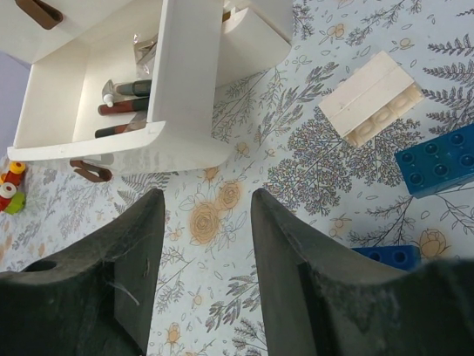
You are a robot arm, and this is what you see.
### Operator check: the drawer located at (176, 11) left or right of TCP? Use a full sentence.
Aligning the TCP with the drawer located at (176, 11) requires a shift to the left.

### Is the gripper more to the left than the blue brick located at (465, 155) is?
yep

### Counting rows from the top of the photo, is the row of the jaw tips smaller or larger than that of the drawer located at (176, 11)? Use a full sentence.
The row number is larger for the jaw tips.

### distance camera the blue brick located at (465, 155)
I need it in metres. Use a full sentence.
Relative to the camera, the blue brick located at (465, 155) sits at a depth of 0.237 m.

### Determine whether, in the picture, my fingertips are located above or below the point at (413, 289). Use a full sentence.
The fingertips appear above the point at (413, 289) in the picture.

